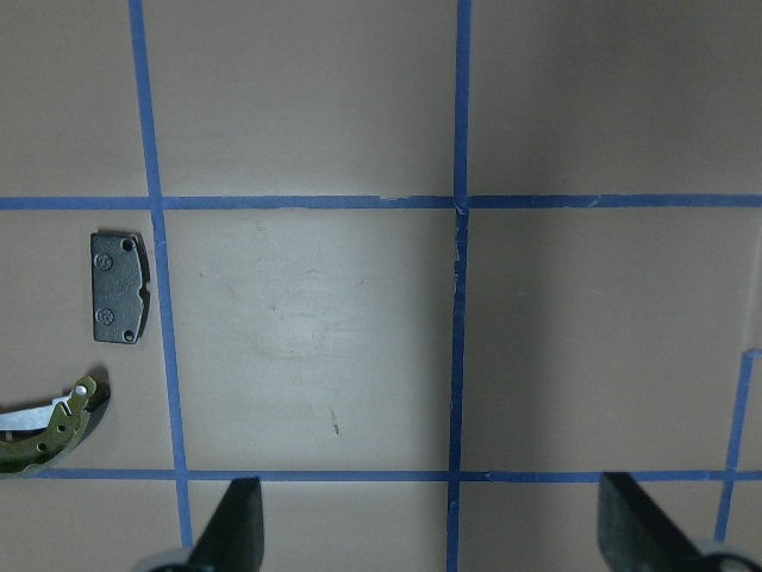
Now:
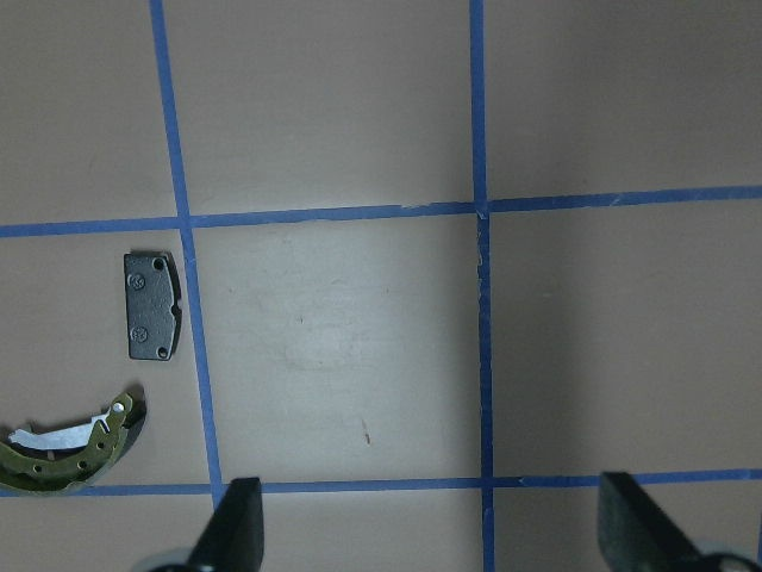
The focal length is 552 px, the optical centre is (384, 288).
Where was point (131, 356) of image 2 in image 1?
[96, 338]
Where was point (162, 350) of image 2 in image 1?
[128, 334]
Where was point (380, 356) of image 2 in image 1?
[352, 348]
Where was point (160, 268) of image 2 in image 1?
[128, 249]
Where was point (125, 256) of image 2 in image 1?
[92, 235]
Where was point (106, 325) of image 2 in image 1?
[70, 306]
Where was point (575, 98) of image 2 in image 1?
[560, 97]
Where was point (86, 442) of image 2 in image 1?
[46, 424]
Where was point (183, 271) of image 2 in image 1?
[153, 253]
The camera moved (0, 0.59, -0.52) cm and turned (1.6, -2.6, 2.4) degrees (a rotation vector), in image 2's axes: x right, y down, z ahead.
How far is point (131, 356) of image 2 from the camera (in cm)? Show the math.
Match in image 1: (96, 338)
Lens distortion: small
Without the rotation = (96, 338) rotated by (-1.6, 2.6, -2.4) degrees = (129, 364)
Parallax in y = 364 - 356 = 8 px, too small to triangulate
Estimated depth ~ 46.5 cm
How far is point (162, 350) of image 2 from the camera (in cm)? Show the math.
Match in image 1: (128, 334)
Lens distortion: small
Without the rotation = (128, 334) rotated by (-1.6, 2.6, -2.4) degrees = (160, 359)
Parallax in y = 359 - 350 = 9 px, too small to triangulate
Estimated depth ~ 46.3 cm
